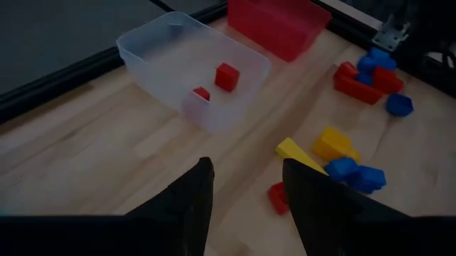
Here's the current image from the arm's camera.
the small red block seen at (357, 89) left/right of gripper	right
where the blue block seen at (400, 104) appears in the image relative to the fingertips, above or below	above
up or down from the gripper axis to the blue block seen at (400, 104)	down
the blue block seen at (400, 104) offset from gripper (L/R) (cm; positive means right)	28.5
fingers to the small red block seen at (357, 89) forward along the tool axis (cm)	31.2
